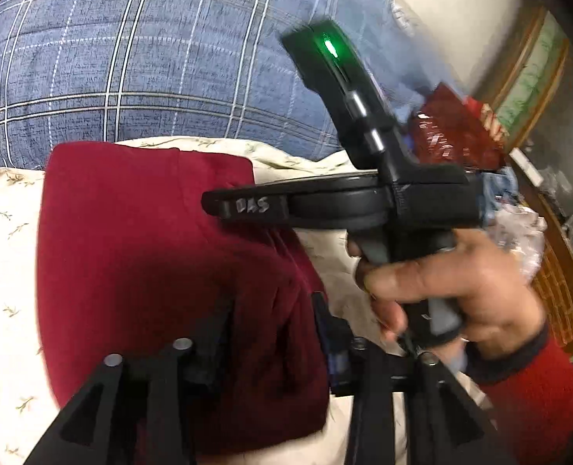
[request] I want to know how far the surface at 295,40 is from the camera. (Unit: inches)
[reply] 3.5 in
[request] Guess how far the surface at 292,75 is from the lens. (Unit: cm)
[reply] 28.5 cm
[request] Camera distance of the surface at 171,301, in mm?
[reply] 119 mm
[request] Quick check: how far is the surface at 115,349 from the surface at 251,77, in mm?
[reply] 314 mm
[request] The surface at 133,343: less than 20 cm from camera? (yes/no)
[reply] Yes
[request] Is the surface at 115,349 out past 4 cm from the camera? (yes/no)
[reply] Yes
